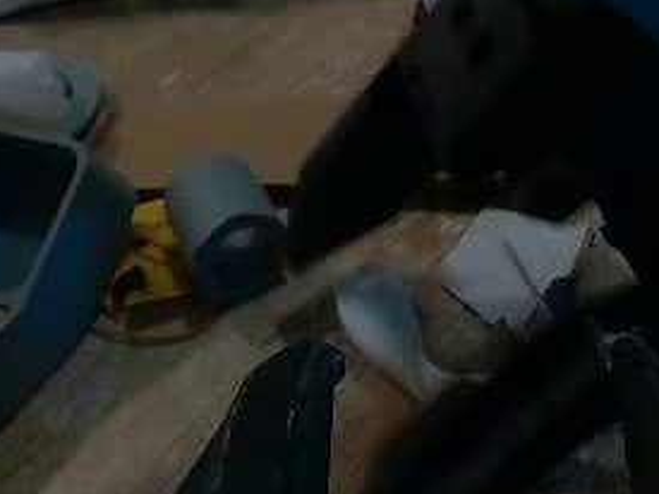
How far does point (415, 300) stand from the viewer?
0.807 ft

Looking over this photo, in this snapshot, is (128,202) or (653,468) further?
(128,202)

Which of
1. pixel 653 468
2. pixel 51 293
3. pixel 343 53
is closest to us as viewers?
pixel 653 468

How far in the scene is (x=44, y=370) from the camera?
0.25 m

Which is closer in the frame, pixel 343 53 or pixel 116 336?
pixel 116 336

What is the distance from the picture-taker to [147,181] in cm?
29.5

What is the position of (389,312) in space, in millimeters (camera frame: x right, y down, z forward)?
(15, 16, 243)

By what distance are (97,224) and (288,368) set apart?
172mm

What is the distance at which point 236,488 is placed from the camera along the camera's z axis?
0.265 feet

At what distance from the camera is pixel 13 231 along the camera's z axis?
10.82 inches

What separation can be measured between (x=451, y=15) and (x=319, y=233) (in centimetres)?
6.7

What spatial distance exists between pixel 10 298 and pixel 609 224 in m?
0.14

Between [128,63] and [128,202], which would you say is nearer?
[128,202]

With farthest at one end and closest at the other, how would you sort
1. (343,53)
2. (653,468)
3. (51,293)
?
(343,53), (51,293), (653,468)

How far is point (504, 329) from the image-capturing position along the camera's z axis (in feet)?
0.76

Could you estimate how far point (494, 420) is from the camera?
0.631ft

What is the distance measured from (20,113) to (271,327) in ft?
0.42

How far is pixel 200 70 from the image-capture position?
34.1 cm

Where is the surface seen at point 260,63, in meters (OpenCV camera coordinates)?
(-0.023, -0.062, 0.339)

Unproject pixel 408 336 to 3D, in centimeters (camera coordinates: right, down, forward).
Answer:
(1.9, 2.1, 23.7)

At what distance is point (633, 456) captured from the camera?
9.9cm

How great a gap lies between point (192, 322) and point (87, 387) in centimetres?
3.0

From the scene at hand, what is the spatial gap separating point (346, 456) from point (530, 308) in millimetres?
55
